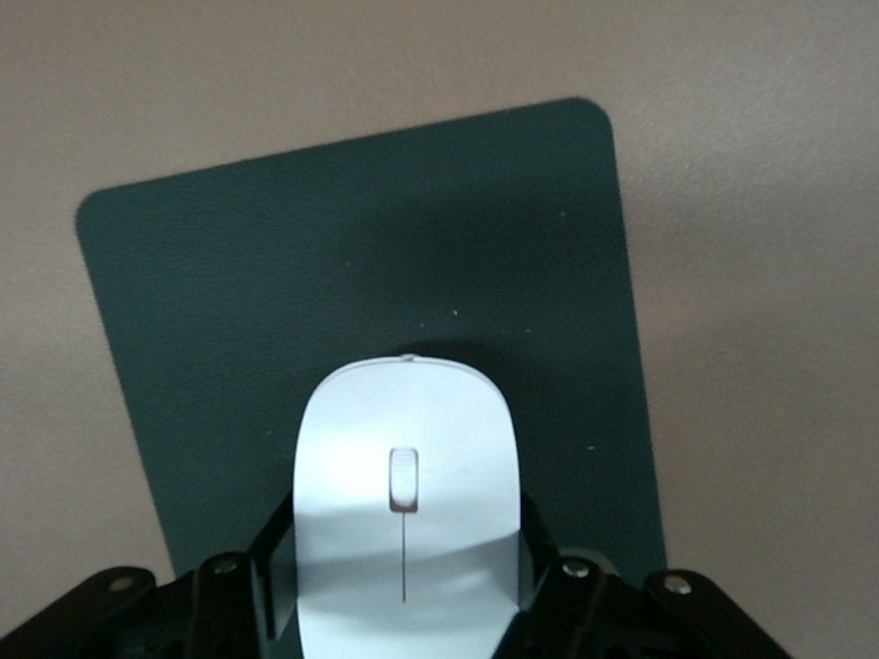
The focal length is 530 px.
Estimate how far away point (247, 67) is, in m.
0.153
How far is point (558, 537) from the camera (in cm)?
17.5
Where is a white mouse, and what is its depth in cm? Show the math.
Position in the image: (407, 467)
Opposite edges: (294, 507), (518, 507)
Span in the image = 518 - 294 = 224 px
Real span ≈ 5.8 cm
Depth = focal length · real span / span in the image = 530 · 5.8 / 224 = 13.7 cm
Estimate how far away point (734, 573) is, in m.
0.179
